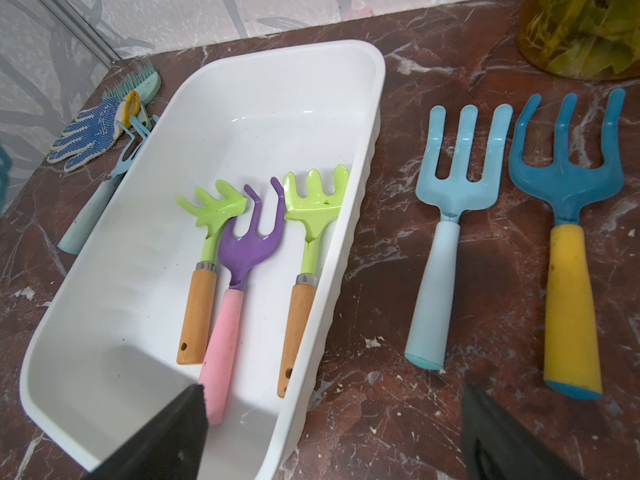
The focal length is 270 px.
The z-distance from the camera to the surface at [209, 257] is 0.282 m.
Comparing the surface at [498, 399] with the surface at [161, 210], the nearer to the camera is the surface at [498, 399].
Between the surface at [246, 190] and the surface at [489, 398], the lens is nearest to the surface at [489, 398].
The depth of the surface at [485, 27] is 0.299 m.
Relative to the camera, the surface at [222, 276] sits at a depth of 0.283 m.
